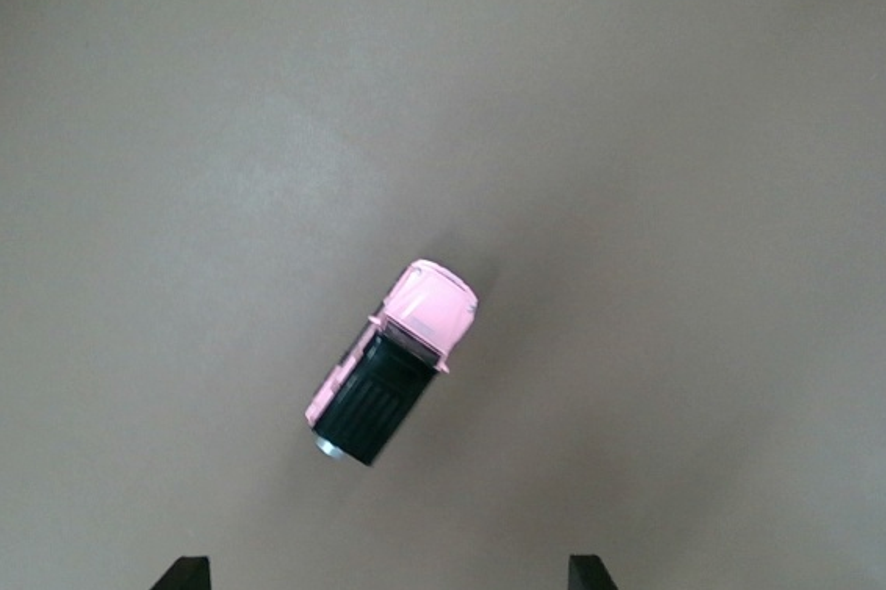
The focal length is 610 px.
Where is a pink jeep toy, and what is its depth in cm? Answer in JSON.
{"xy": [404, 345], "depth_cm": 35.1}
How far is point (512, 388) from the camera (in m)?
0.410
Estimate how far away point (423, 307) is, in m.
0.362
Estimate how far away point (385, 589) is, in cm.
42.4
